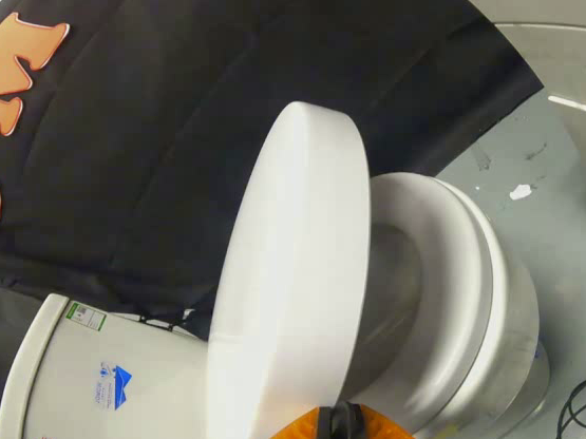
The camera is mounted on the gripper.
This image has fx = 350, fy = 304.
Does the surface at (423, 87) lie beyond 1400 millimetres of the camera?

no

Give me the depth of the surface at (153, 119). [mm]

approx. 806 millimetres

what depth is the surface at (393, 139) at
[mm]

approx. 920 millimetres

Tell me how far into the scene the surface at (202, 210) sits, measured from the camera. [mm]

approx. 991 millimetres

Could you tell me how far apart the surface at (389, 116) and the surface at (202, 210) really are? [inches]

approx. 23.7 inches

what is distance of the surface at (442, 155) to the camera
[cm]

approx. 93.3 centimetres

